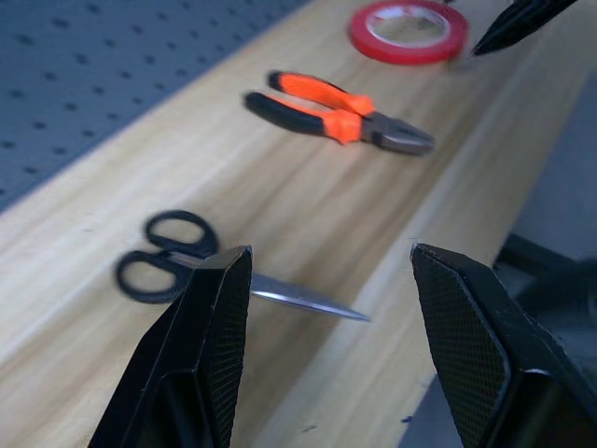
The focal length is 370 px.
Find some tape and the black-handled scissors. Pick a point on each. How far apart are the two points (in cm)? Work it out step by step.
Tape: pixel (401, 32), depth: about 36.7 cm
Black-handled scissors: pixel (179, 257), depth: about 22.3 cm
Gap across the image: about 27.7 cm
Depth gap = 36.7 - 22.3 = 14.4 cm
Straight-line distance = sqrt(gap across the image^2 + depth gap^2) = sqrt(27.7^2 + 14.4^2) = 31.2 cm
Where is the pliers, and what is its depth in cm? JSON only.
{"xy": [353, 120], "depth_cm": 26.8}
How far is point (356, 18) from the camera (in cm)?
37.9
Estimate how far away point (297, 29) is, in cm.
38.7
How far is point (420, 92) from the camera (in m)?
0.310
